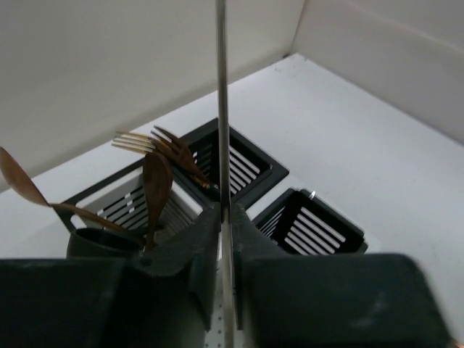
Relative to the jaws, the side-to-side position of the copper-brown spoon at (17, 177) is 14.0cm to the left.
